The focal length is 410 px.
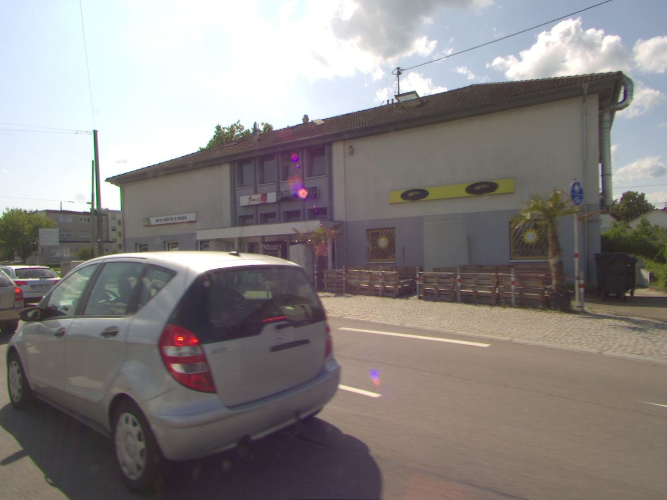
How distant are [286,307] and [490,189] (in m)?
13.8

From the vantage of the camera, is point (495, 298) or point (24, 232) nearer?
point (495, 298)

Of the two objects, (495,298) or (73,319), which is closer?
(73,319)

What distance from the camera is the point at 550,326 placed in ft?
28.1

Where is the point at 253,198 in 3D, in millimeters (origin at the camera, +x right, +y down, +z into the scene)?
(-4239, -2604, 21741)

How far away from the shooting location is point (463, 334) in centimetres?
833

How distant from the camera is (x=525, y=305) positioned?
1054 cm

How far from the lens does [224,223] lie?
2312 centimetres

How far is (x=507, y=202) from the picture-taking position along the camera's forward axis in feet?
50.8

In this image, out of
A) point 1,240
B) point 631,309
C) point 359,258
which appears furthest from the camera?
point 1,240

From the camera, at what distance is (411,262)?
57.3ft

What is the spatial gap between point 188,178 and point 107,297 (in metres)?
23.0

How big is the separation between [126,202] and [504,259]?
2442cm

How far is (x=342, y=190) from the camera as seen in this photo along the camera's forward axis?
19093mm

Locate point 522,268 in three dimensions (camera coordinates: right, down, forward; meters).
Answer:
(6.88, 0.64, 14.86)

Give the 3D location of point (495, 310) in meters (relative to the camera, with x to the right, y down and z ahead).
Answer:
(4.17, 1.50, 10.52)

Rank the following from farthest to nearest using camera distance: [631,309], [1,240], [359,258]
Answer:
[1,240], [359,258], [631,309]

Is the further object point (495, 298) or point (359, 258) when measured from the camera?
point (359, 258)

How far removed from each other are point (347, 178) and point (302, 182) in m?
2.55

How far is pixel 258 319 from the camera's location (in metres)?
4.19

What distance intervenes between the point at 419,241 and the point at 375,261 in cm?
231

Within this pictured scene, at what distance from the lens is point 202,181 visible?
24.0 m

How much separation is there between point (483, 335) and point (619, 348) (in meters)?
2.23
